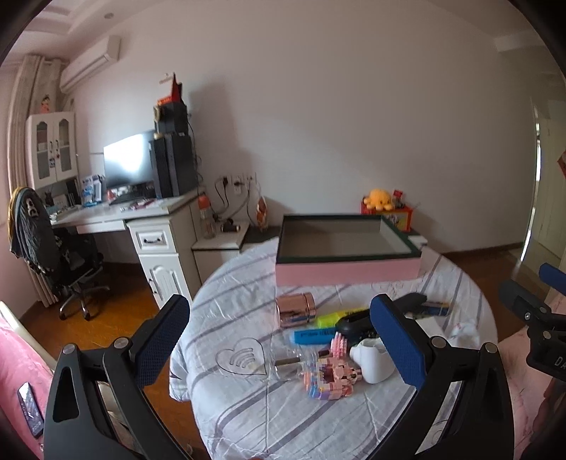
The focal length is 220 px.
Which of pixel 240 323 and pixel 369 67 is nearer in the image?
pixel 240 323

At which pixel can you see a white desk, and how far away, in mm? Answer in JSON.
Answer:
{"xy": [142, 219], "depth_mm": 990}

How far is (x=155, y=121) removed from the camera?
1.024 metres

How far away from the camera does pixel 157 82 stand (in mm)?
1174

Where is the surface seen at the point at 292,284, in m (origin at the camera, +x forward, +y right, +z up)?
(0.386, 0.027, -0.093)

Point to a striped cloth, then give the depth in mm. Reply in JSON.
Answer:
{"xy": [248, 407], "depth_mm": 177}

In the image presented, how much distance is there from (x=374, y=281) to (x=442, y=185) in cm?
161.1

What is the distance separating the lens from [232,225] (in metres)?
1.403

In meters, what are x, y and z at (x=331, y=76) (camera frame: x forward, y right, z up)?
(1.159, 0.364, 1.055)

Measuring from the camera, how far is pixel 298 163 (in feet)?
4.564

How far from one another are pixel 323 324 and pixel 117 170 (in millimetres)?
1724

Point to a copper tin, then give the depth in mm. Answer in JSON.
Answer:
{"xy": [295, 310], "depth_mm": 287}

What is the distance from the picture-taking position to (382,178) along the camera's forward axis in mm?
1397

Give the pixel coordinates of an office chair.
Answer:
(50, 255)

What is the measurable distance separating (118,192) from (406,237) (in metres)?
1.945

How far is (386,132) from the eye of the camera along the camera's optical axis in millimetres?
1277

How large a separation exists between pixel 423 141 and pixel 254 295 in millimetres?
1665

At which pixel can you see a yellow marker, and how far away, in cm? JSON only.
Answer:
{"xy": [334, 318], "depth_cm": 28.4}

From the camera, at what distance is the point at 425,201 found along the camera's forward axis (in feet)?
4.714

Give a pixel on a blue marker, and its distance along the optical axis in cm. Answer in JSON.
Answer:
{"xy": [311, 336], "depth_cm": 25.9}

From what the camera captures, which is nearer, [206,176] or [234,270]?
[234,270]

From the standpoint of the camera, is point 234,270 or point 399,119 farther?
point 399,119

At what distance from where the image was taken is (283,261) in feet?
1.226
